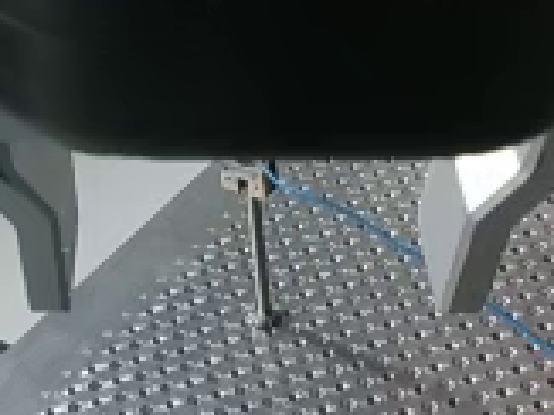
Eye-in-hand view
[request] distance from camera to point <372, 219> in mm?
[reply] 730 mm
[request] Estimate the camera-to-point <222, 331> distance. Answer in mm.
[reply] 649 mm
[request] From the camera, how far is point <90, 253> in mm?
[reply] 1833 mm
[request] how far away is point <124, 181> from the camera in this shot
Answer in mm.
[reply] 1996 mm
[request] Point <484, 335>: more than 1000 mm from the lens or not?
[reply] no
